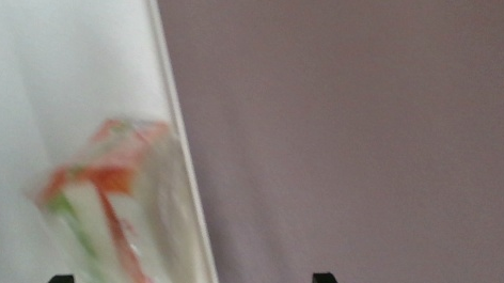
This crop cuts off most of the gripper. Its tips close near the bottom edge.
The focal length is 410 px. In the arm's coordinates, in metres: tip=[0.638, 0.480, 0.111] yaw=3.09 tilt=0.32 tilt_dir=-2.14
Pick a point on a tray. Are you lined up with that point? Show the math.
Tray: at (20, 37)
Where the gripper would land: (183, 248)
Offset right in the picture ~ -0.107 m
Offset up in the picture ~ 0.138 m
Picture right, in the arm's axes = (cos(yaw), sin(yaw)) = (cos(3.09), sin(3.09)) = (-0.999, 0.052)
Picture up, in the arm's axes = (-sin(yaw), cos(yaw)) = (-0.052, -0.999)
Move = offset right * picture right + offset up * picture up = -0.107 * (-0.999, 0.052) + 0.138 * (-0.052, -0.999) = (0.100, -0.143) m
Goal = tip + move = (0.638, 0.480) + (0.100, -0.143) = (0.738, 0.337) m
Length of the move = sqrt(0.100**2 + (-0.143)**2) = 0.174 m
Lined up (within 0.02 m)? 0.174 >= 0.02, so no
